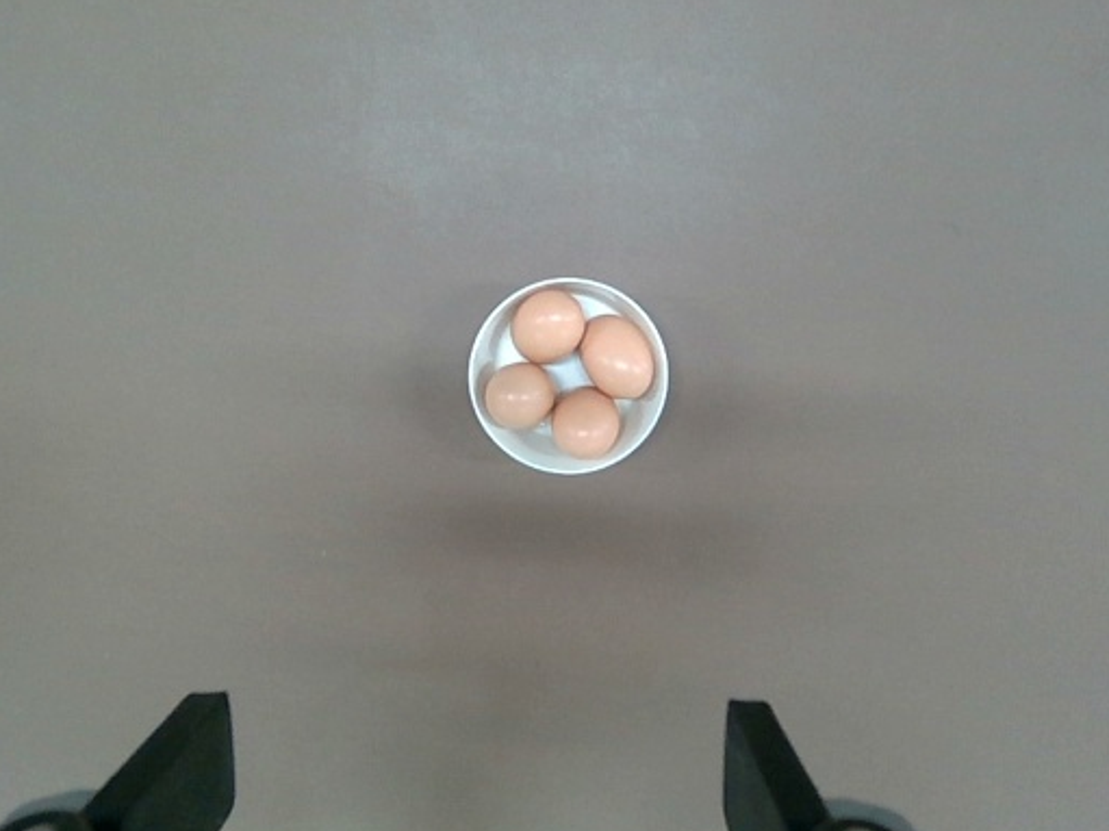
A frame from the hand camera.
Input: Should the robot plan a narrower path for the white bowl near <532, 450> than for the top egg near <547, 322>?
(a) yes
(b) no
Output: (b) no
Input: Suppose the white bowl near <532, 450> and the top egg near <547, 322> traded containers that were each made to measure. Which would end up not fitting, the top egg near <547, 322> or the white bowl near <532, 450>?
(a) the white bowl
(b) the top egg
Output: (a) the white bowl
